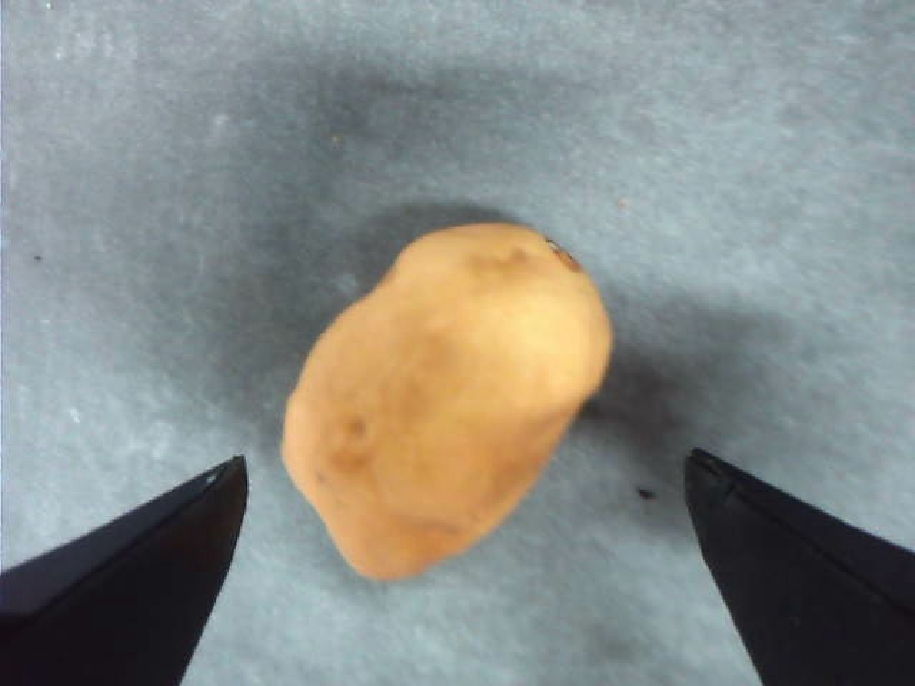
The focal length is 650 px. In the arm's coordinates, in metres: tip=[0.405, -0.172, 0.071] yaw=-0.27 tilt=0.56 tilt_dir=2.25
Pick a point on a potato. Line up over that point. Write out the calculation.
Potato: at (446, 393)
Where the gripper would land: (484, 466)
Offset right in the image ~ -0.006 m
Offset up in the image ~ 0.016 m
Image right, in the arm's axes = (cos(yaw), sin(yaw)) = (cos(-0.27), sin(-0.27)) = (0.964, -0.267)
Image up, in the arm's axes = (-sin(yaw), cos(yaw)) = (0.267, 0.964)
Move = offset right * image right + offset up * image up = -0.006 * (0.964, -0.267) + 0.016 * (0.267, 0.964) = (-0.002, 0.017) m
New position = tip + move = (0.405, -0.172) + (-0.002, 0.017) = (0.403, -0.155) m
Distance to move = sqrt((-0.002)**2 + 0.017**2) = 0.017 m
Lined up to begin with (within 0.02 m)? 0.017 < 0.02, so yes
